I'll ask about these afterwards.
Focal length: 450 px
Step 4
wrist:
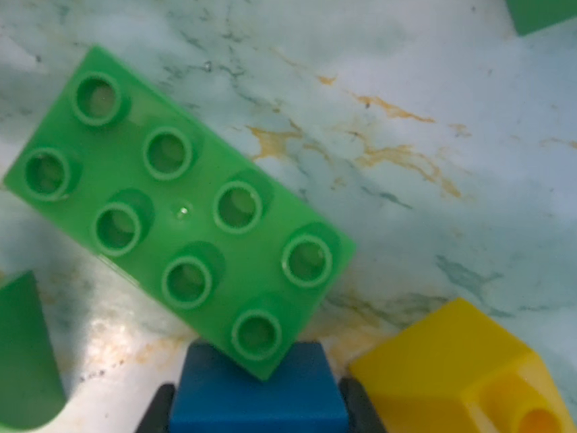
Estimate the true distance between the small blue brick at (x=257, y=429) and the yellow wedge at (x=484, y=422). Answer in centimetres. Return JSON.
{"answer_cm": 4.0}
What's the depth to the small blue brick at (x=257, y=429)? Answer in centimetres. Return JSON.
{"answer_cm": 8.3}
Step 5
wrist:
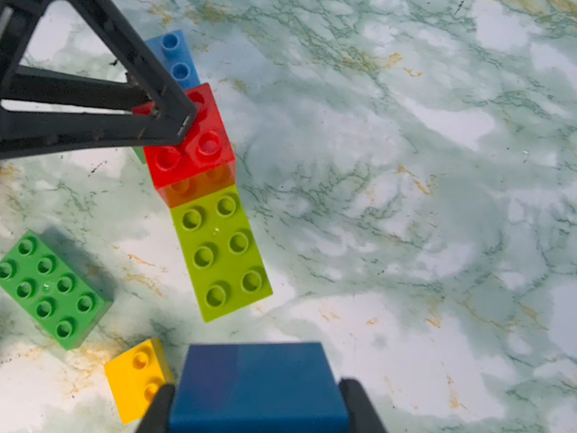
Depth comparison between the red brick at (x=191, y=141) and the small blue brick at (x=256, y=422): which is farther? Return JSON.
{"answer": "red brick"}
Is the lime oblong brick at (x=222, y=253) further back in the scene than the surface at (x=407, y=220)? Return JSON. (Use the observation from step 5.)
{"answer": false}
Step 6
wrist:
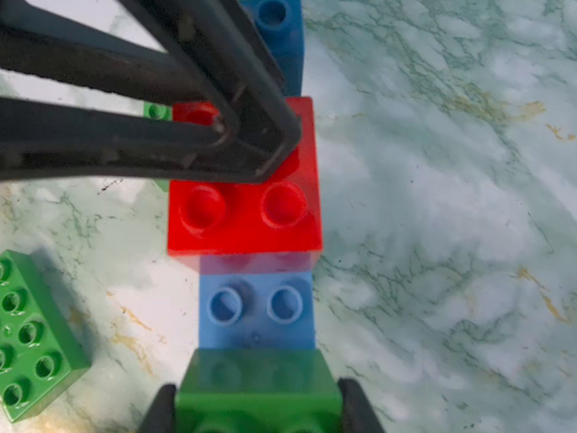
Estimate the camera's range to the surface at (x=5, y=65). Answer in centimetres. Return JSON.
{"answer_cm": 8.7}
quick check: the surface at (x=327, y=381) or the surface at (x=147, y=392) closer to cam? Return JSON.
{"answer": "surface at (x=327, y=381)"}
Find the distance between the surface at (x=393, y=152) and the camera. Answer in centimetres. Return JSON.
{"answer_cm": 23.4}
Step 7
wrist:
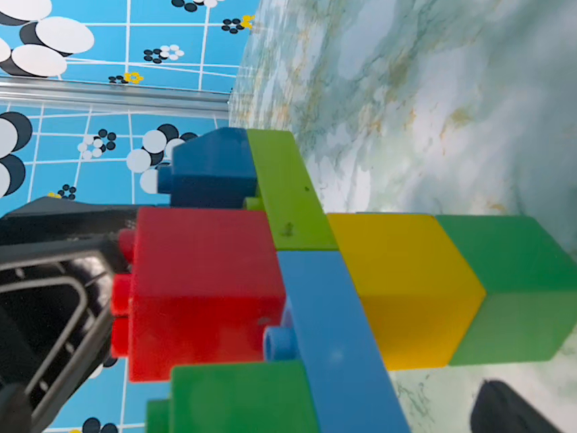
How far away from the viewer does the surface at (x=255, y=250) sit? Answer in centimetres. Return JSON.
{"answer_cm": 12.3}
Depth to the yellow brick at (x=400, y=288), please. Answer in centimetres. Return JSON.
{"answer_cm": 12.7}
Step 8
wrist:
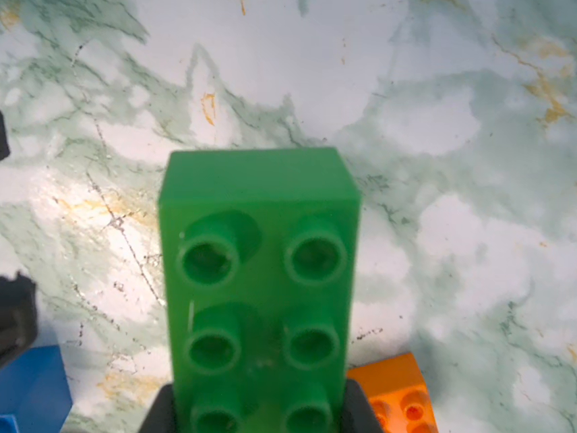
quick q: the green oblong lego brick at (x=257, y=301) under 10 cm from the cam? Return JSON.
{"answer": true}
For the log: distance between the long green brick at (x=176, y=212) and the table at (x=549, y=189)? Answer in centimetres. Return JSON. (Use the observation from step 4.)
{"answer_cm": 8.9}
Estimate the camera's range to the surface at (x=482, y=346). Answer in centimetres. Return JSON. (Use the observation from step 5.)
{"answer_cm": 30.6}
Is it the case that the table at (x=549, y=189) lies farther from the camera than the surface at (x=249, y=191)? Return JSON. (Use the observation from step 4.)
{"answer": true}
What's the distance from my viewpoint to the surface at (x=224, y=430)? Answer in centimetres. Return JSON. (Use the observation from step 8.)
{"answer_cm": 8.7}
